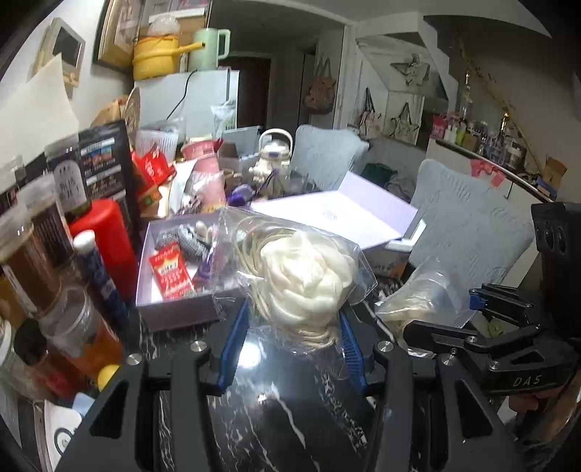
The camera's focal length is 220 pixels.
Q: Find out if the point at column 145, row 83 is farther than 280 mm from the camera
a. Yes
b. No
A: a. Yes
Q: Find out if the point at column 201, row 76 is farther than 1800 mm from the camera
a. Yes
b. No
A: b. No
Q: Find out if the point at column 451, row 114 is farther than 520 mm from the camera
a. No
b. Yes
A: b. Yes
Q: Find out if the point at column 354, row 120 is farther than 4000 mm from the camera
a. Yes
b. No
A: b. No
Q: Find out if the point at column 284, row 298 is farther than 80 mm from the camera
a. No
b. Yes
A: b. Yes
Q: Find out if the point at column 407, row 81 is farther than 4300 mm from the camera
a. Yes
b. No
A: b. No
